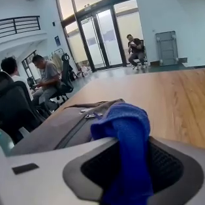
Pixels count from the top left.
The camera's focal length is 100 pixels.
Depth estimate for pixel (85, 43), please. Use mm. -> That's 4129 mm.
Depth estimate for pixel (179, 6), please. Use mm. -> That's 1494 mm.
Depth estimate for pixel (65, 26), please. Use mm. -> That's 4041 mm.
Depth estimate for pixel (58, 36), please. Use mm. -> That's 4112 mm.
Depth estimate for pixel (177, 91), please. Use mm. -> That's 361 mm.
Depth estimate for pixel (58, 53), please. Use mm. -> That's 4597 mm.
